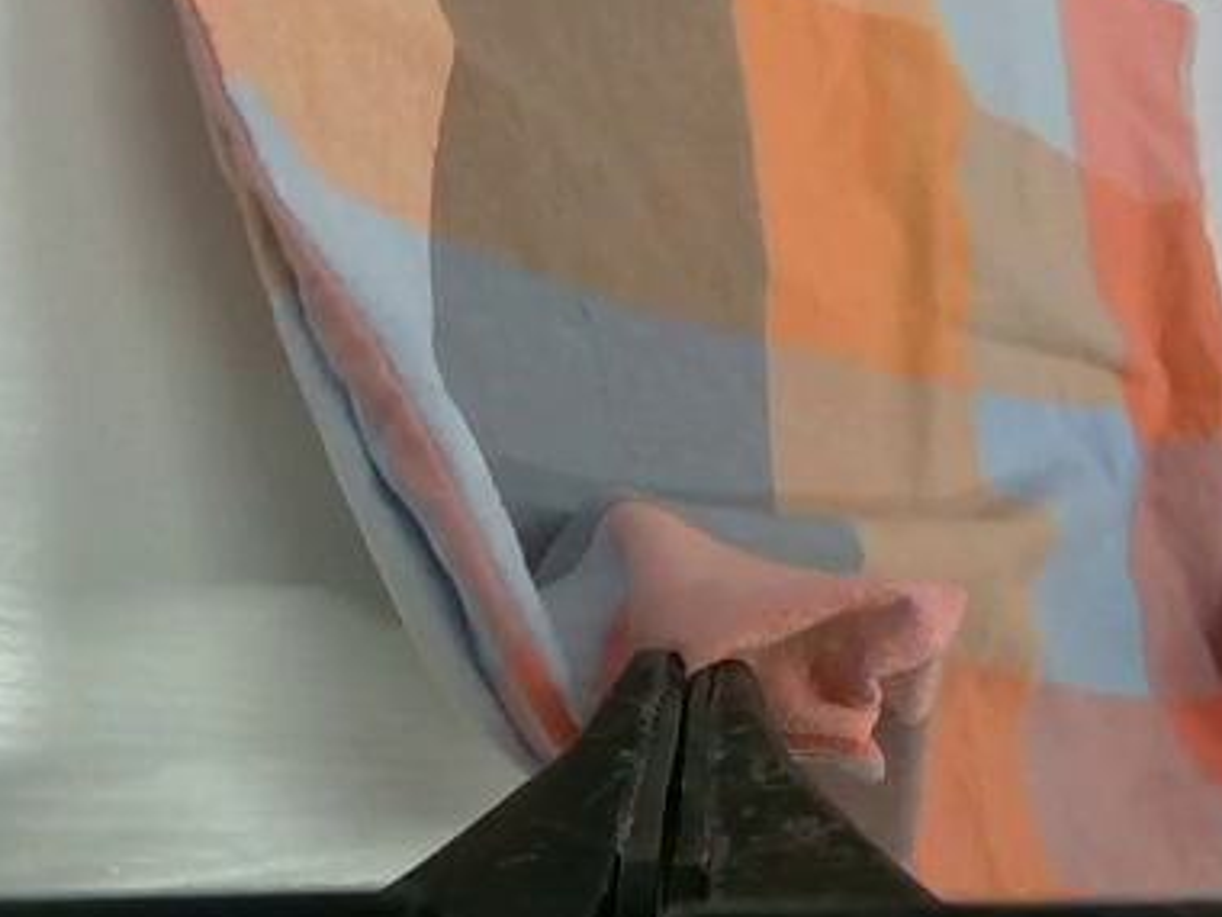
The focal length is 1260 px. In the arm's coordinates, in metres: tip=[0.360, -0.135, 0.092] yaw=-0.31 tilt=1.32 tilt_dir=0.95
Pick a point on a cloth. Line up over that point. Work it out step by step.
Cloth: at (712, 165)
Going straight down, the gripper lands at: (528, 711)
Error right in the image ≈ 0.083 m
Error up in the image ≈ 0.142 m
Image right, in the arm's axes = (cos(yaw), sin(yaw)) = (cos(-0.31), sin(-0.31)) = (0.952, -0.305)
Image up, in the arm's axes = (-sin(yaw), cos(yaw)) = (0.305, 0.952)
Move = error right * image right + error up * image up = 0.083 * (0.952, -0.305) + 0.142 * (0.305, 0.952) = (0.122, 0.110) m
Goal = tip + move = (0.360, -0.135) + (0.122, 0.110) = (0.482, -0.025) m
Distance to move = sqrt(0.122^2 + 0.110^2) = 0.164 m
Lined up already (within 0.02 m)? 0.164 >= 0.02, so no
